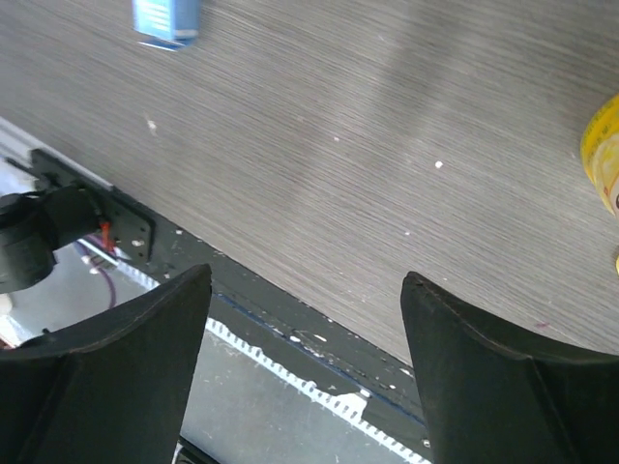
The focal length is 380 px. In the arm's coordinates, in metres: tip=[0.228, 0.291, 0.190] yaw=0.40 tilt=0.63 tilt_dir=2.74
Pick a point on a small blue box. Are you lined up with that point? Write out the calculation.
Small blue box: pixel (170, 21)
Spot straight below the gripper: (408, 172)
Offset right in the image ≈ -0.179 m
Offset up in the image ≈ 0.102 m
Image right, in the arm's axes = (cos(yaw), sin(yaw)) = (cos(0.40), sin(0.40)) = (0.921, 0.389)
Image up, in the arm's axes = (-sin(yaw), cos(yaw)) = (-0.389, 0.921)
Move = offset right * image right + offset up * image up = -0.179 * (0.921, 0.389) + 0.102 * (-0.389, 0.921) = (-0.205, 0.024) m
Goal = tip + move = (0.228, 0.291) + (-0.205, 0.024) = (0.023, 0.315) m
Length of the move = sqrt((-0.205)^2 + 0.024^2) = 0.206 m
Lined up (within 0.02 m)? 0.206 >= 0.02, so no
